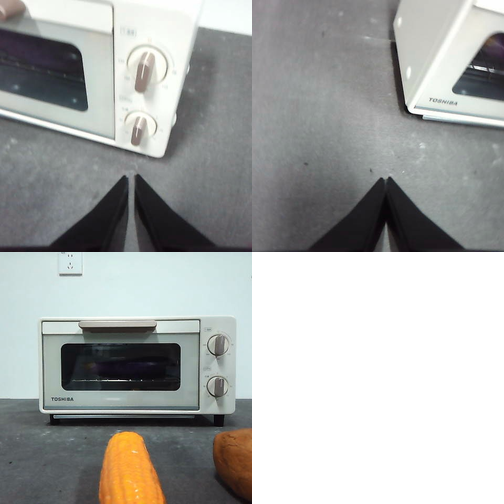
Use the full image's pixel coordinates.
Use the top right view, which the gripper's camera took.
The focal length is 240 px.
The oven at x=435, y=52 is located eighteen centimetres from the end effector's fingertips.
